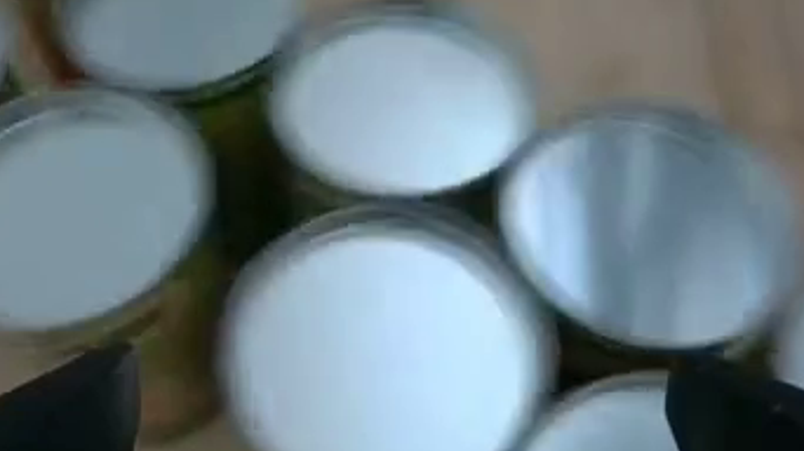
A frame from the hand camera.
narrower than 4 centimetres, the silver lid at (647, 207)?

no

